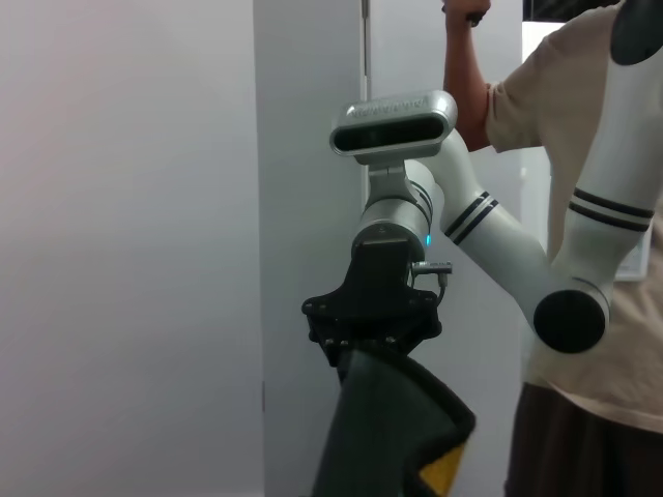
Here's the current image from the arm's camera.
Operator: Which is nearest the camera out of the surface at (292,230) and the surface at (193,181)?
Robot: the surface at (193,181)
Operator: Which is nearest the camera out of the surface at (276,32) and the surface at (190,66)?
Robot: the surface at (190,66)
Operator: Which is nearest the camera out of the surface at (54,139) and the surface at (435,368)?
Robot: the surface at (54,139)
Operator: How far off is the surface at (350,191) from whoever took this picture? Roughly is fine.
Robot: 4 ft
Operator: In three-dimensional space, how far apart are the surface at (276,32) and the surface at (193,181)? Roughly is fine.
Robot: 2 ft
